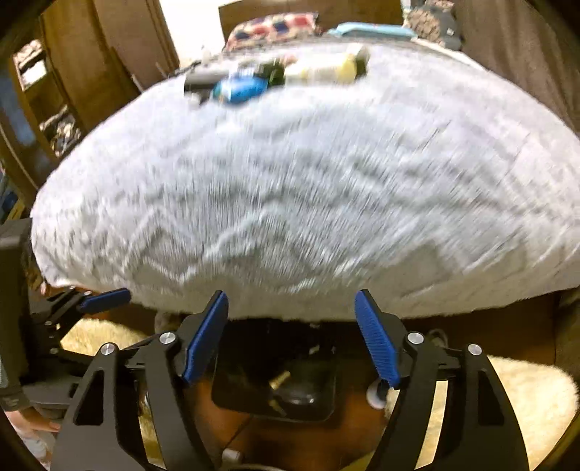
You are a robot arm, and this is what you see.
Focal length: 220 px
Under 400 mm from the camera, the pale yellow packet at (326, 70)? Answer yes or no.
yes
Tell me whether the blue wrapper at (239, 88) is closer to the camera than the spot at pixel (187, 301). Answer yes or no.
yes
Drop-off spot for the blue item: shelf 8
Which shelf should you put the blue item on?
Shelf 8
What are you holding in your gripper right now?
Nothing
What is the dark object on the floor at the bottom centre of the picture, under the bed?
It is a shallow black tray or bin.
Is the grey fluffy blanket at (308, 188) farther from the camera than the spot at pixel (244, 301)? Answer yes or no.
no
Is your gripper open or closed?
The gripper is open.
